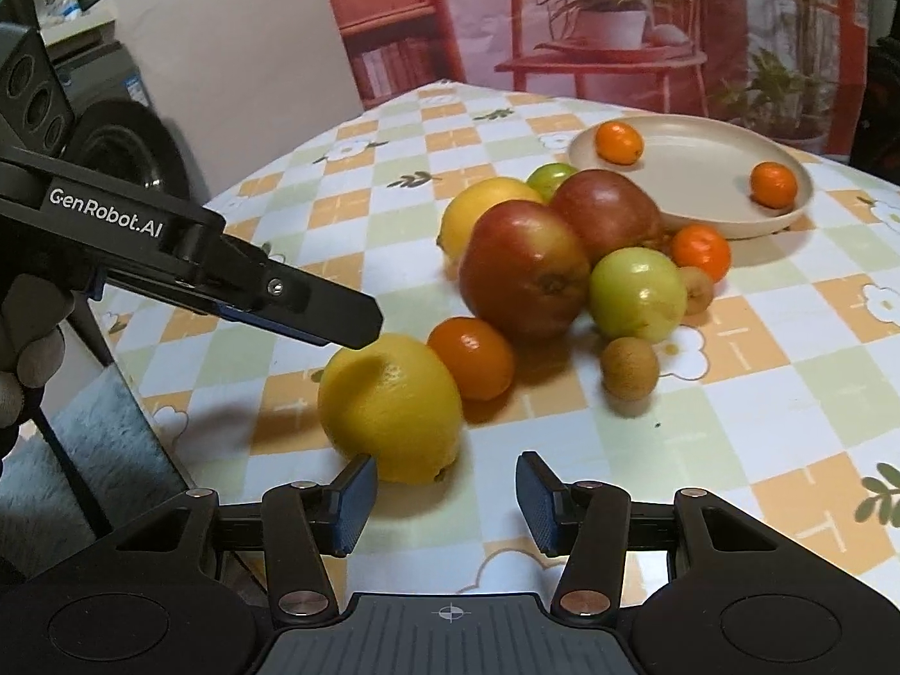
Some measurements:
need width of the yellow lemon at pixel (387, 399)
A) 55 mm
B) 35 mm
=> A)
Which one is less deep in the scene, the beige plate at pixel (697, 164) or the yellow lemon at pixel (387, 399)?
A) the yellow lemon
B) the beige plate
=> A)
